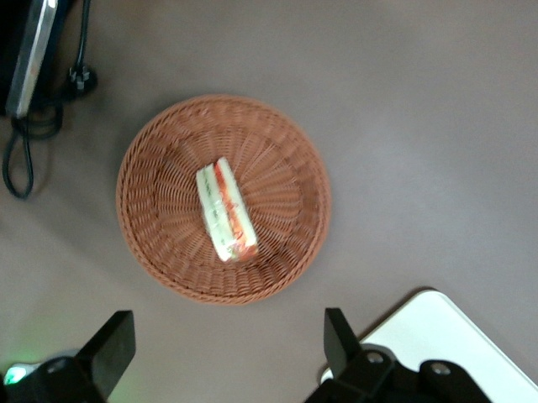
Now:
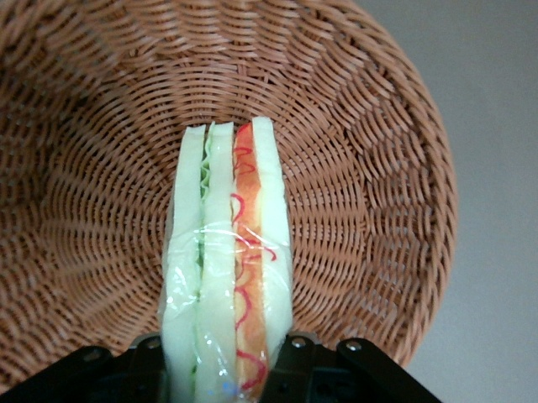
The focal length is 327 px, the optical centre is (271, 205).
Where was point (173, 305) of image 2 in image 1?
[211, 226]
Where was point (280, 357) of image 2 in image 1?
on the gripper
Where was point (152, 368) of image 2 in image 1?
on the gripper
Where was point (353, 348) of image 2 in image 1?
on the gripper
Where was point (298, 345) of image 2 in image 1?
on the gripper
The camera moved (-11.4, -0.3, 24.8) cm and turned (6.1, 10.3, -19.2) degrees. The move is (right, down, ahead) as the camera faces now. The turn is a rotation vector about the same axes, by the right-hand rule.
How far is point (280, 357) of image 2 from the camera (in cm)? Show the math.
Same point in image 1: it moves with the camera, so can't triangulate
Depth ≈ 10.6 cm
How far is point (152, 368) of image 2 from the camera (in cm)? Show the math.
Same point in image 1: it moves with the camera, so can't triangulate
Depth ≈ 9.9 cm
